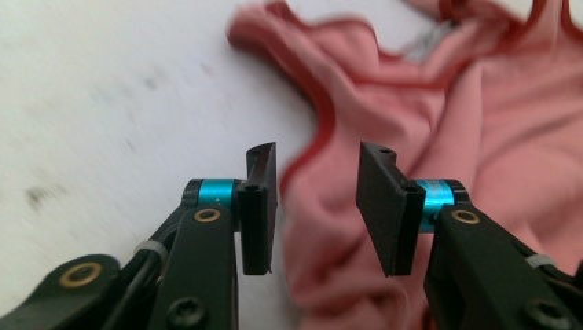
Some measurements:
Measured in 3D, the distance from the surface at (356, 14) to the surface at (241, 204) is two hundred ten millimetres.
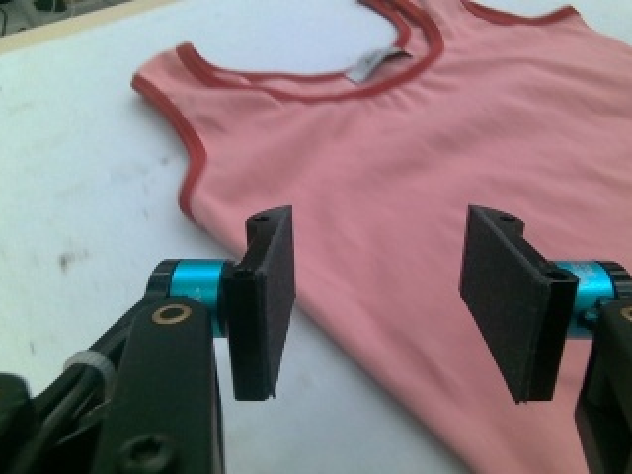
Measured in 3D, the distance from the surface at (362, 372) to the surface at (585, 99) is two hundred thirty-nine millimetres.
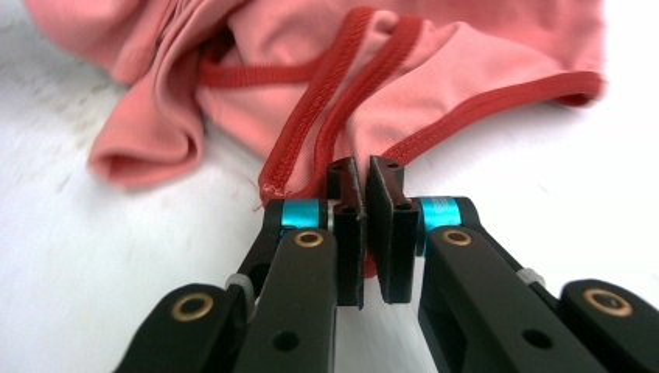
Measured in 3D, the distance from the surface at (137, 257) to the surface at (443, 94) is one hundred twenty-four millimetres.
